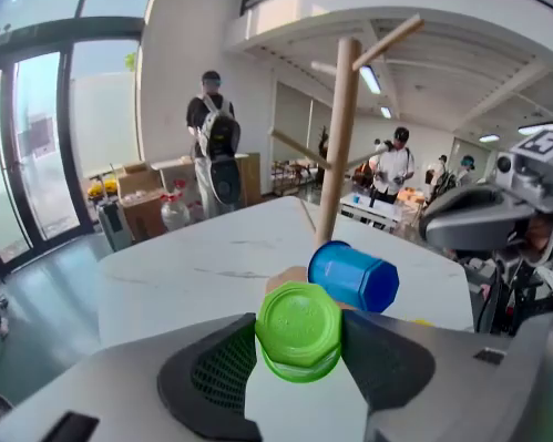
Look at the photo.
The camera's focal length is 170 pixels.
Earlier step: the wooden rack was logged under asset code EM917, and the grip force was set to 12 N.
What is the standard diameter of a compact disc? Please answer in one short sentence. A standard compact disc is 120 millimetres in diameter.
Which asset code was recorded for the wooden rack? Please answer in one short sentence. The wooden rack was recorded under asset code EM917.
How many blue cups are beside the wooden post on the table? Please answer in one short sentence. There is one blue cup beside the wooden post.
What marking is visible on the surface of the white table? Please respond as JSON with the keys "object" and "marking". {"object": "white table", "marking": "grey marble-like veins"}
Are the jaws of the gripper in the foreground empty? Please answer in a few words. No, they are not empty.
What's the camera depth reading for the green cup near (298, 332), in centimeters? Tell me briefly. Depth: 8 centimeters.
